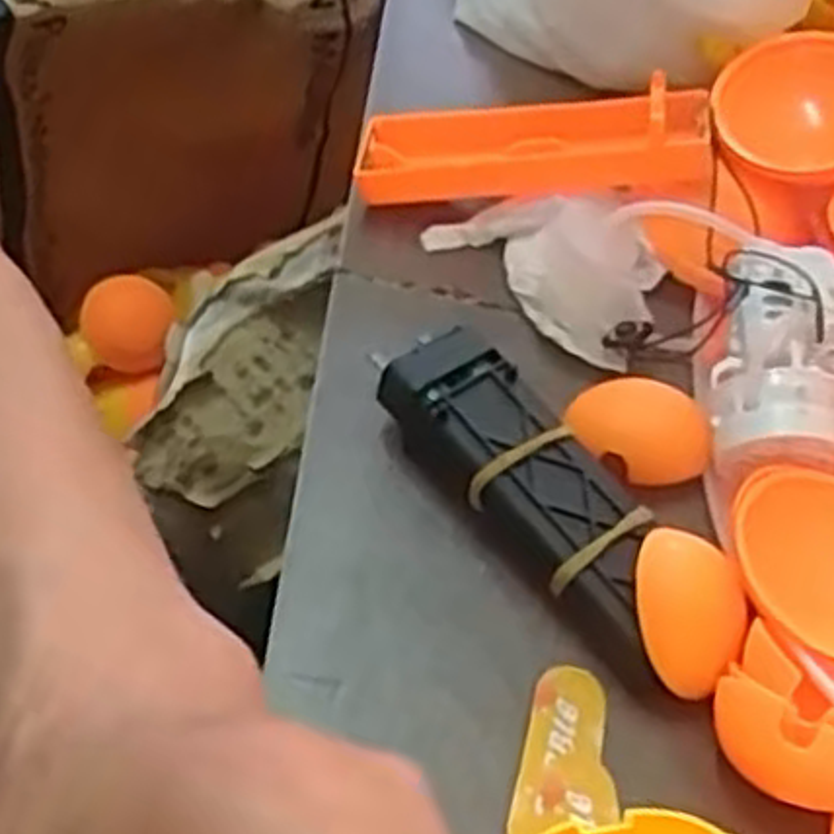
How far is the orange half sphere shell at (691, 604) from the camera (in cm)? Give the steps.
Endpoints: (688, 532), (688, 701)
Actual span: about 4.2 cm
Span in pixels = 701 - 532 = 169 px
Focal length: about 1270 px
Distance = focal length * actual span / span in pixels = 1270 * 4.2 / 169 = 31.6 cm
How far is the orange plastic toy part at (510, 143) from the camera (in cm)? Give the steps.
Endpoints: (358, 150), (709, 143)
Actual span: about 11.3 cm
Span in pixels = sqrt((709 - 358)^2 + (150 - 143)^2) = 351 px
Distance = focal length * actual span / span in pixels = 1270 * 11.3 / 351 = 40.9 cm
